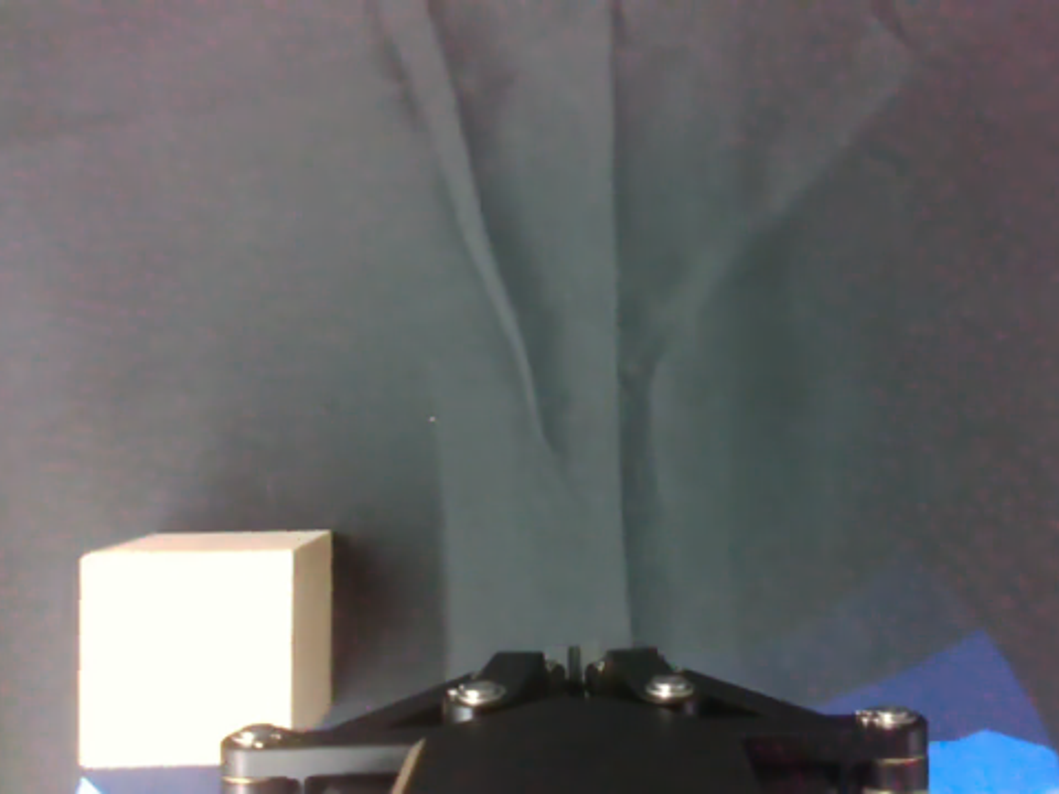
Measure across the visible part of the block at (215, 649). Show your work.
True span ≈ 7.7 cm
Edges: (78, 649), (332, 649)
Apparent span = 332 − 78 = 254 px
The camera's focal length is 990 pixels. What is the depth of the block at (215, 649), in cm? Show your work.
Depth = focal length × true span ÷ apparent span = 990 × 7.7 ÷ 254 = 30.0 cm
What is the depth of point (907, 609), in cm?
36.0
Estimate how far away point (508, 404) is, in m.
0.36
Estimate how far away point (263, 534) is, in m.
0.34
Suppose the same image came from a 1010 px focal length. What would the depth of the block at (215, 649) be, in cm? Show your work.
Depth = focal length × true span ÷ apparent span = 1010 × 7.7 ÷ 254 = 30.6 cm
